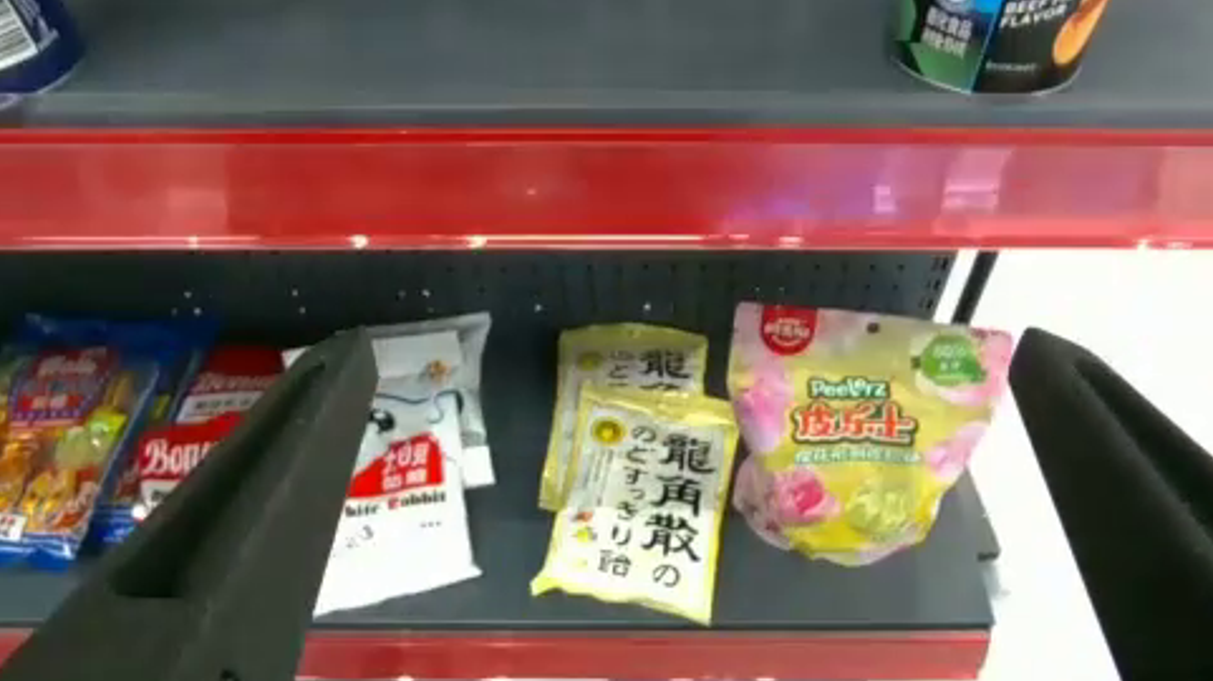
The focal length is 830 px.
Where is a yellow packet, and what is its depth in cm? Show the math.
Pixel: (641, 477)
Edges: (572, 482), (723, 510)
Span in pixels = √((723 − 572)² + (510 − 482)²) = 154 px
Actual span ≈ 11.7 cm
Distance from the camera = focal length × actual span / span in pixels = 830 × 11.7 / 154 = 63.1 cm
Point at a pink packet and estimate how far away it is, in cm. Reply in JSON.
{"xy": [861, 424], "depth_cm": 54.6}
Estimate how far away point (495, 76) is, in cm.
27.5
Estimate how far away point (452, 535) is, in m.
0.617
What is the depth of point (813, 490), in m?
0.578
